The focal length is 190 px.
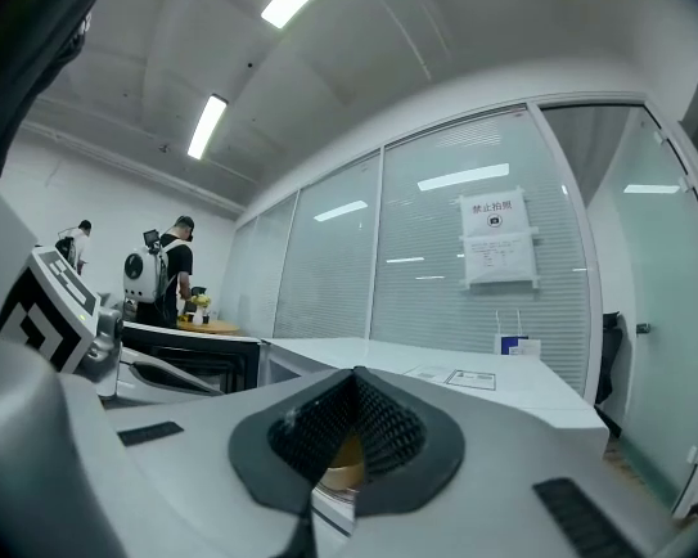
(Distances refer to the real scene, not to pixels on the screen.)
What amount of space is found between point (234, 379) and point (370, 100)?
2.502 meters

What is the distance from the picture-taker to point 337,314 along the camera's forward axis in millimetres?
1270

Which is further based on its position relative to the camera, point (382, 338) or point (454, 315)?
point (382, 338)

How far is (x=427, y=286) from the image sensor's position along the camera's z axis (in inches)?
36.58

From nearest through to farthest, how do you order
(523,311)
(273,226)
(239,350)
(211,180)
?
(239,350), (523,311), (273,226), (211,180)

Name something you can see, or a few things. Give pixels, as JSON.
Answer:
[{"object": "container", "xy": [341, 457]}]

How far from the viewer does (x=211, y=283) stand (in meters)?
2.986

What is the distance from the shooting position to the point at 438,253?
92.4cm

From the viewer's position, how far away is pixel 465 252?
833 mm

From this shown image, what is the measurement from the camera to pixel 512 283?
683mm

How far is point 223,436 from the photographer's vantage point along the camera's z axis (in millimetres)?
47

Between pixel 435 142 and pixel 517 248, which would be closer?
pixel 517 248

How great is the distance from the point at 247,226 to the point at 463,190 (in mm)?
3014

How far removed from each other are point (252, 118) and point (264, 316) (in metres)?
2.776

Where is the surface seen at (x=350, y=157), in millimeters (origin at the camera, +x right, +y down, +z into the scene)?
(7, -1079, 1556)

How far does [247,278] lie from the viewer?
2.386 meters

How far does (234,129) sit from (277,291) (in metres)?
2.714

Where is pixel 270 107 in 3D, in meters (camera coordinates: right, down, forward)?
(-1.084, -2.319, 2.020)
